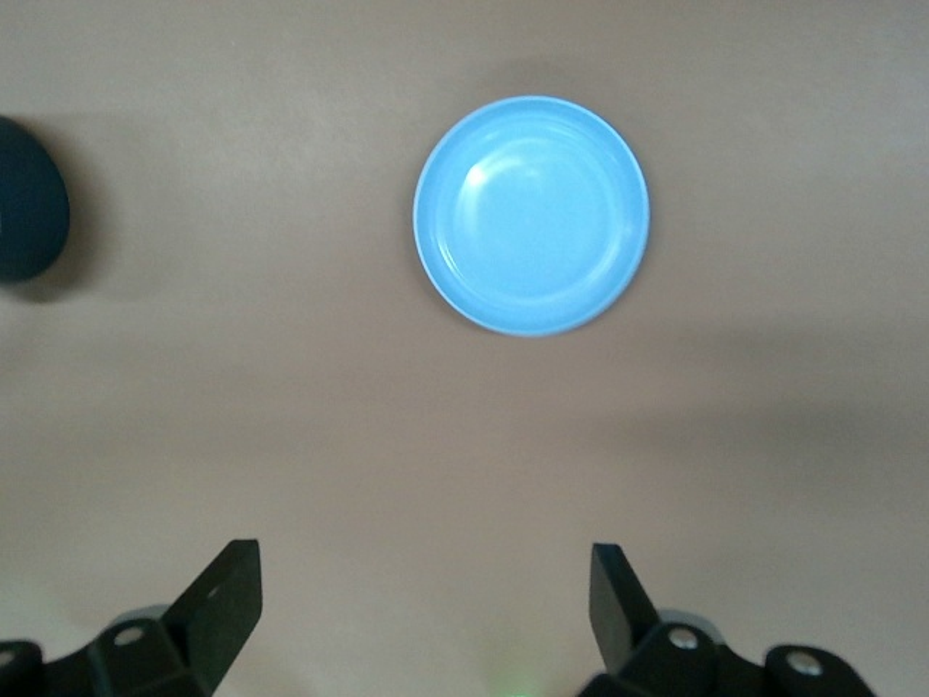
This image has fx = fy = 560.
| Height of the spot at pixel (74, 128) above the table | 0 cm |
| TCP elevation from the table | 38 cm |
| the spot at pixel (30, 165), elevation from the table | 4 cm |
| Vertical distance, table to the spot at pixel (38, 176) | 3 cm |
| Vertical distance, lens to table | 52 cm |
